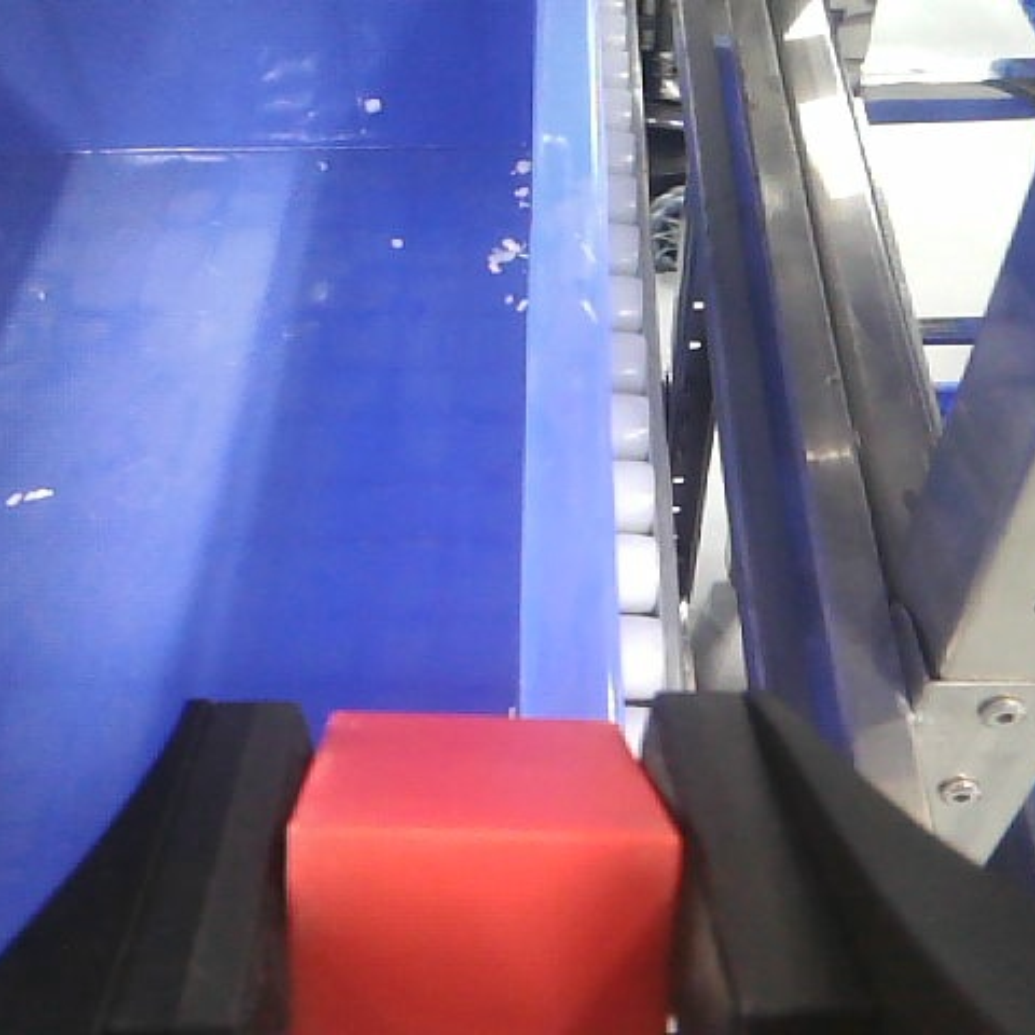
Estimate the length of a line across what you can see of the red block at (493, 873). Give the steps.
Actual size ≈ 3.5 cm
Endpoints: (285, 873), (680, 873)
Size in pixels = 680 - 285 = 395 px
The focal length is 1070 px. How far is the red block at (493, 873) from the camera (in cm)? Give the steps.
Depth = focal length * actual size / size in pixels = 1070 * 3.5 / 395 = 9.5 cm
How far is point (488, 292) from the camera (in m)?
0.495
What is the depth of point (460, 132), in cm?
54.9
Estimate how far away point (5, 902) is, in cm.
34.4
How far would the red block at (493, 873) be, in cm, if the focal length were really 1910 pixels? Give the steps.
Depth = focal length * actual size / size in pixels = 1910 * 3.5 / 395 = 16.9 cm
